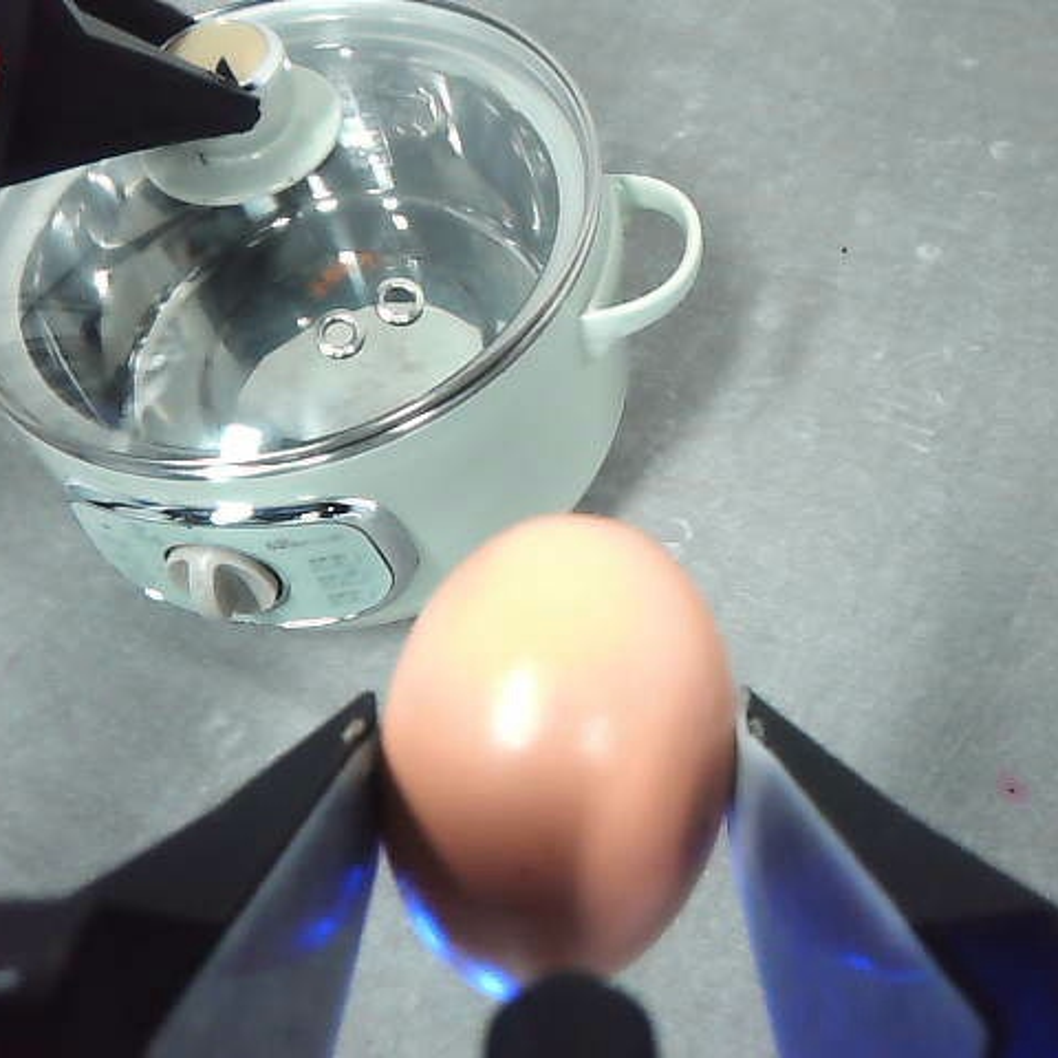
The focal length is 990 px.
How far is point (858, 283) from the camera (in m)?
0.49
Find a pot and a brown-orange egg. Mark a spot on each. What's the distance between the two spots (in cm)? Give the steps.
Pot: at (492, 474), depth ≈ 35.0 cm
Brown-orange egg: at (560, 726), depth ≈ 10.1 cm
Offset across the image ≈ 4.5 cm
Depth offset = 35.0 - 10.1 = 24.9 cm
Distance = √(offset across the image² + depth offset²) = √(4.5² + 24.9²) = 25.3 cm
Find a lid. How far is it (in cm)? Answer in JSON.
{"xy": [164, 307], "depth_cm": 45.6}
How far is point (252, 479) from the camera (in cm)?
30.9
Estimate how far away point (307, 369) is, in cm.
47.2
